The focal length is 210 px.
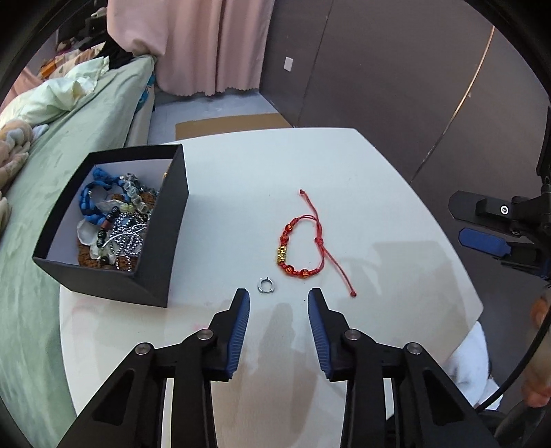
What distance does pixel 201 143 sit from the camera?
0.240m

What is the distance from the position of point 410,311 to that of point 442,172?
52.0cm

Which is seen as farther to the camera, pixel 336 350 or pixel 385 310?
pixel 385 310

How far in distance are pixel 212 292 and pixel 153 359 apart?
8.6 cm

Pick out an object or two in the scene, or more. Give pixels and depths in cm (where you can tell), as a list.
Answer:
- red cord bracelet (303,241)
- black box (172,221): 14.6 cm
- white counter (378,193): 23.9 cm
- silver ring (266,285)

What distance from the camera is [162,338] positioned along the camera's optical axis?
121mm

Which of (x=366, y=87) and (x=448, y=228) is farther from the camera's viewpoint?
(x=366, y=87)

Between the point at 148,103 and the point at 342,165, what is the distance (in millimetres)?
1094

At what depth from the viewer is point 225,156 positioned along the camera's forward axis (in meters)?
0.231

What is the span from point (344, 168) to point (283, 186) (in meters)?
0.096

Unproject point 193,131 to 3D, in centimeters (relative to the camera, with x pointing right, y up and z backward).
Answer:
(-46.2, 59.4, -99.5)

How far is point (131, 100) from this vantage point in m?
0.453

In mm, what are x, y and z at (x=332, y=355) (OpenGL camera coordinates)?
(21, -43, -68)

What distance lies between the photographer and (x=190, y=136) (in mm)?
967

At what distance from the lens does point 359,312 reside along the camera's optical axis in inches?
6.12

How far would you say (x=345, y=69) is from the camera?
2.063ft

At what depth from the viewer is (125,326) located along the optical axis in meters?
0.117

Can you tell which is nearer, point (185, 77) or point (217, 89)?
point (185, 77)
